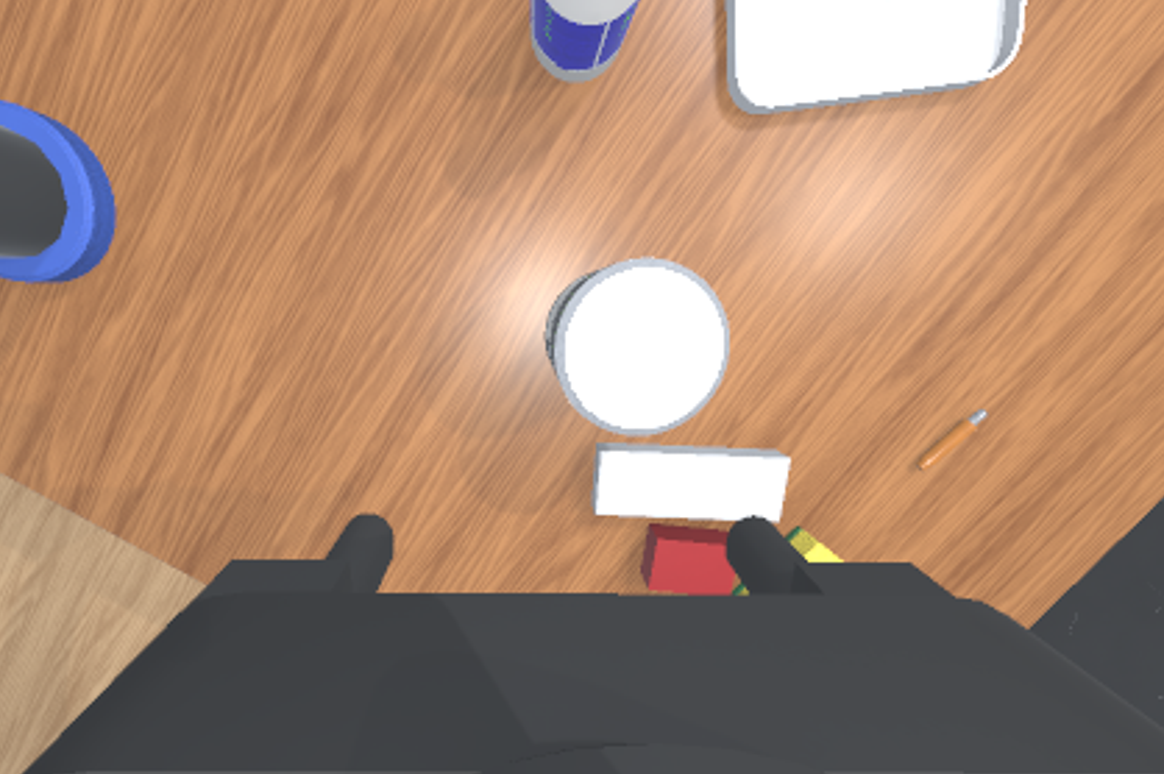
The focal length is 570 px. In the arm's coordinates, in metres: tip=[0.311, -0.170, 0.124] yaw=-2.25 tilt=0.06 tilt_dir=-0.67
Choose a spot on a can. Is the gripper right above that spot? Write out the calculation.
Can: pixel (639, 346)
Going straight down, the gripper lands at: (536, 394)
Gap right in the image ≈ 0.039 m
Gap up in the image ≈ 0.038 m
Image right, in the arm's axes = (cos(yaw), sin(yaw)) = (cos(-2.25), sin(-2.25)) = (-0.628, -0.778)
Image up, in the arm's axes = (-sin(yaw), cos(yaw)) = (0.778, -0.628)
Move = gap right * image right + gap up * image up = 0.039 * (-0.628, -0.778) + 0.038 * (0.778, -0.628) = (0.005, -0.054) m
New position = tip + move = (0.311, -0.170) + (0.005, -0.054) = (0.316, -0.224) m
Length of the move = sqrt(0.005^2 + (-0.054)^2) = 0.054 m
Lined up (within 0.02 m)? 0.054 >= 0.02, so no
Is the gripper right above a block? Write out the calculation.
Block: pixel (689, 483)
Going straight down, the gripper lands at: (536, 394)
Gap right in the image ≈ 0.092 m
Gap up in the image ≈ -0.049 m
Image right, in the arm's axes = (cos(yaw), sin(yaw)) = (cos(-2.25), sin(-2.25)) = (-0.628, -0.778)
Image up, in the arm's axes = (-sin(yaw), cos(yaw)) = (0.778, -0.628)
Move = gap right * image right + gap up * image up = 0.092 * (-0.628, -0.778) + (-0.049) * (0.778, -0.628) = (-0.096, -0.041) m
New position = tip + move = (0.311, -0.170) + (-0.096, -0.041) = (0.215, -0.211) m
Length of the move = sqrt((-0.096)^2 + (-0.041)^2) = 0.104 m
Lined up (within 0.02 m)? 0.104 >= 0.02, so no
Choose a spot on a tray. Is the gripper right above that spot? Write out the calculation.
Tray: pixel (864, 18)
Going straight down, the gripper lands at: (536, 394)
Gap right in the image ≈ 0.167 m
Gap up in the image ≈ 0.199 m
Image right, in the arm's axes = (cos(yaw), sin(yaw)) = (cos(-2.25), sin(-2.25)) = (-0.628, -0.778)
Image up, in the arm's axes = (-sin(yaw), cos(yaw)) = (0.778, -0.628)
Move = gap right * image right + gap up * image up = 0.167 * (-0.628, -0.778) + 0.199 * (0.778, -0.628) = (0.050, -0.255) m
New position = tip + move = (0.311, -0.170) + (0.050, -0.255) = (0.361, -0.425) m
Length of the move = sqrt(0.050^2 + (-0.255)^2) = 0.260 m
Lined up (within 0.02 m)? 0.260 >= 0.02, so no
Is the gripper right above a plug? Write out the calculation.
Plug: pixel (950, 441)
Going straight down, the gripper lands at: (536, 394)
Gap right in the image ≈ 0.256 m
Gap up in the image ≈ -0.024 m
Image right, in the arm's axes = (cos(yaw), sin(yaw)) = (cos(-2.25), sin(-2.25)) = (-0.628, -0.778)
Image up, in the arm's axes = (-sin(yaw), cos(yaw)) = (0.778, -0.628)
Move = gap right * image right + gap up * image up = 0.256 * (-0.628, -0.778) + (-0.024) * (0.778, -0.628) = (-0.179, -0.184) m
New position = tip + move = (0.311, -0.170) + (-0.179, -0.184) = (0.132, -0.354) m
Length of the move = sqrt((-0.179)^2 + (-0.184)^2) = 0.257 m
Lined up (within 0.02 m)? 0.257 >= 0.02, so no
